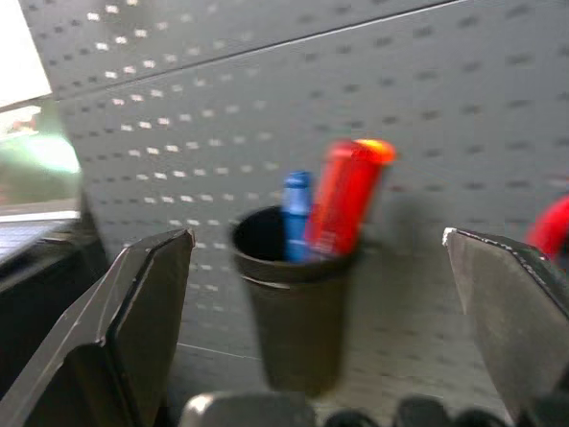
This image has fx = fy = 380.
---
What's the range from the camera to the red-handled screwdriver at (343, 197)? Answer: 228 mm
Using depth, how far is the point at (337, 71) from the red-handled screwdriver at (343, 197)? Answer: 94 mm
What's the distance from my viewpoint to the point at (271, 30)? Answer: 269 mm
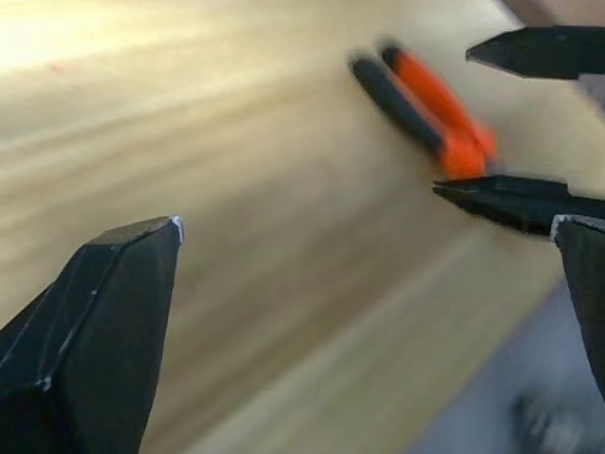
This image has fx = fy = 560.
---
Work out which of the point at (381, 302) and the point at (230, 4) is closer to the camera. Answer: the point at (381, 302)
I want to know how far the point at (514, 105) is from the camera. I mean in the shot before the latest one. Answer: 219 mm
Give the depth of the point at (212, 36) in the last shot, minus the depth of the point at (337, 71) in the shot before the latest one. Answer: 50 mm
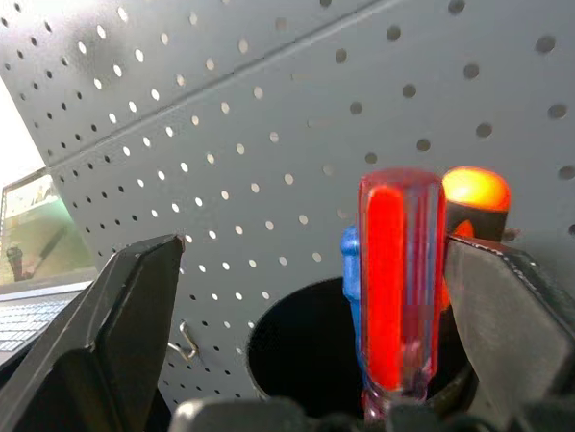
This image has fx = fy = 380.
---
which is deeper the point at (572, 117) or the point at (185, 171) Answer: the point at (185, 171)
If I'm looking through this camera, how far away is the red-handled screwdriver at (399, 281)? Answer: 100 mm
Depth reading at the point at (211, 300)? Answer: 296 mm
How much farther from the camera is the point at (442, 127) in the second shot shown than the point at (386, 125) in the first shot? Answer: 92 mm
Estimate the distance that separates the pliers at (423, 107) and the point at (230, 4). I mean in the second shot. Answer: 136 mm
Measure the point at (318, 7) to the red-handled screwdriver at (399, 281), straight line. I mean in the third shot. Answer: 145 mm
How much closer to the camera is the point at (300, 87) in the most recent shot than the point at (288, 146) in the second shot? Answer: 90 mm
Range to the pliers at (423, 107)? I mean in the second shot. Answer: 356 mm
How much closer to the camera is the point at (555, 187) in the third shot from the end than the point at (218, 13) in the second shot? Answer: 96 mm
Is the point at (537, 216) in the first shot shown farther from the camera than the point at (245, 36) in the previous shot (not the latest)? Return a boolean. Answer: false
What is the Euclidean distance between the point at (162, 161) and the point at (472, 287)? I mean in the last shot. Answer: 227 mm
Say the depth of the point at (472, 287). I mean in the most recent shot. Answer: 89 mm
